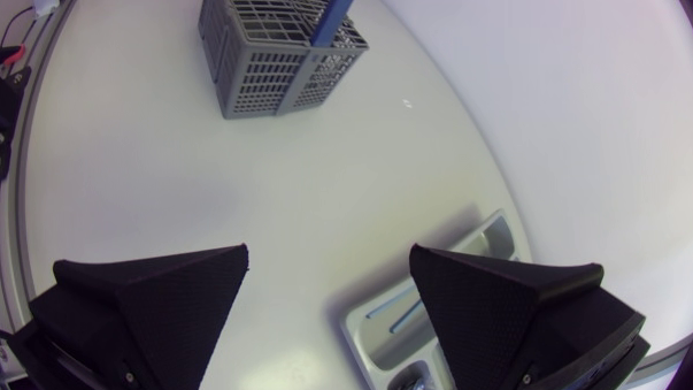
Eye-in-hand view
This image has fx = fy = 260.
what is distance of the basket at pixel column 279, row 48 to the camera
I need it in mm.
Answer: 203 mm
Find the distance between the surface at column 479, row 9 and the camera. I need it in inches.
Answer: 19.8 in
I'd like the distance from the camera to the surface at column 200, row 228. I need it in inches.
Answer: 8.6 in
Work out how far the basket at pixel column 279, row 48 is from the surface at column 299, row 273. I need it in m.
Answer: 0.217 m
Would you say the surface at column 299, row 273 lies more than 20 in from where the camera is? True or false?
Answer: false
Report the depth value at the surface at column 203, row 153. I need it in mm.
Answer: 245 mm
